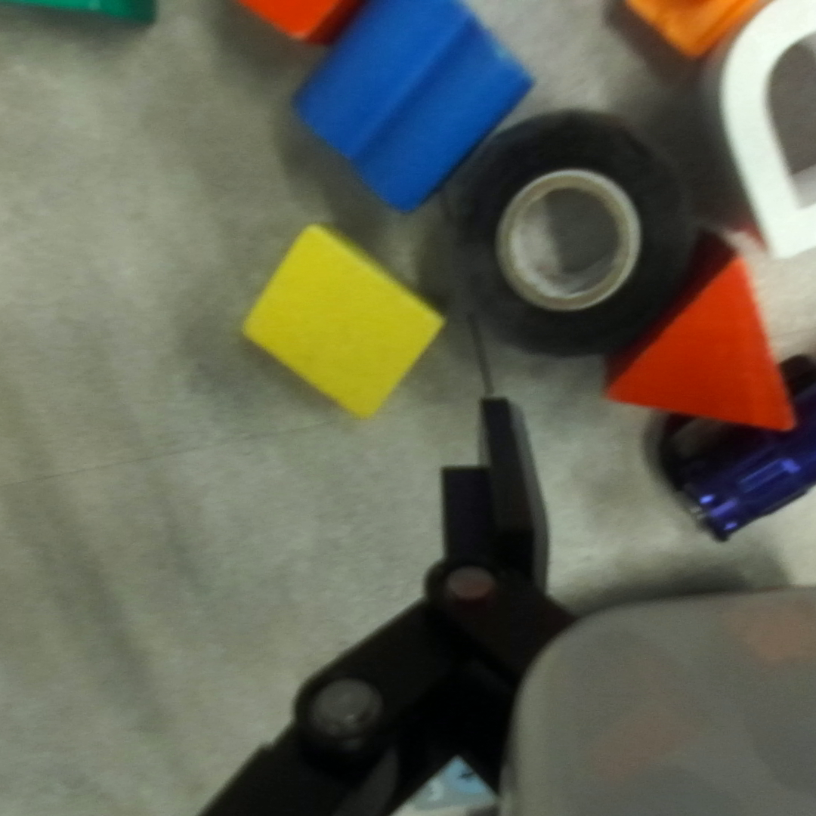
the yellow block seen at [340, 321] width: 0.04 m
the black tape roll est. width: 0.05 m
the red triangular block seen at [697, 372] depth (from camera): 0.18 m
